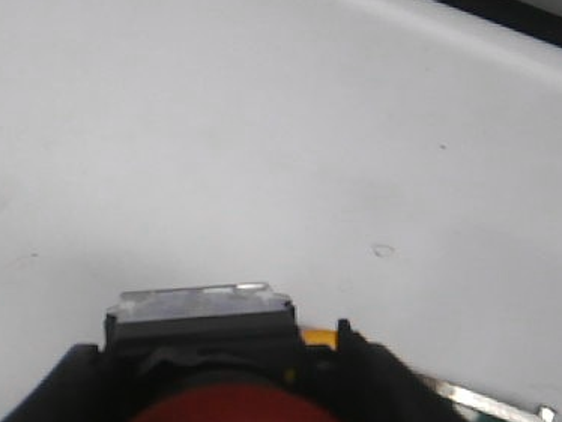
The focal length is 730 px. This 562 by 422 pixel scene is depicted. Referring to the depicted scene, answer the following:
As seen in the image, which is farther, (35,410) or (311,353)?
(311,353)

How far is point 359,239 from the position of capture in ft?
1.090

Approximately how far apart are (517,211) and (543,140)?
0.036m

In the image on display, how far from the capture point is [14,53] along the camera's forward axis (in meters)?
0.321

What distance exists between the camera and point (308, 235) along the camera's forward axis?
32.9 cm

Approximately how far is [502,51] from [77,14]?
0.196 m

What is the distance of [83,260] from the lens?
1.026 ft

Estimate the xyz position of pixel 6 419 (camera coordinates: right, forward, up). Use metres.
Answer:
(-0.036, 0.094, -0.027)

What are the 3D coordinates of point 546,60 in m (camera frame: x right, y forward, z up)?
(0.123, 0.358, 0.070)

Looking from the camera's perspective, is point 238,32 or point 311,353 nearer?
point 311,353

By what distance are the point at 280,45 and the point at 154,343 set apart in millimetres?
241

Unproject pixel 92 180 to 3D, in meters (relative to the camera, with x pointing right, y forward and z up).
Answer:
(-0.083, 0.318, 0.013)

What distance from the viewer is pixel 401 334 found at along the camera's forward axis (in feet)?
1.077

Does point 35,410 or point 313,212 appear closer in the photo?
point 35,410

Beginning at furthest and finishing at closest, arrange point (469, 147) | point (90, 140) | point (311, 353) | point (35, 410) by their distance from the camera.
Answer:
point (469, 147), point (90, 140), point (311, 353), point (35, 410)

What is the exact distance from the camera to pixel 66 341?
30.6 cm

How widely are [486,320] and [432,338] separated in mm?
26

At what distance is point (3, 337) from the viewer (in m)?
0.302

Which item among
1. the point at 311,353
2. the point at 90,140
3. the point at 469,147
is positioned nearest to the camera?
the point at 311,353

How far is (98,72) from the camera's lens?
32.6cm

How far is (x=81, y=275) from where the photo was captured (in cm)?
31.2

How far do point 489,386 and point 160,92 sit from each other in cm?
19.5

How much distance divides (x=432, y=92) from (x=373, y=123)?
0.104 ft
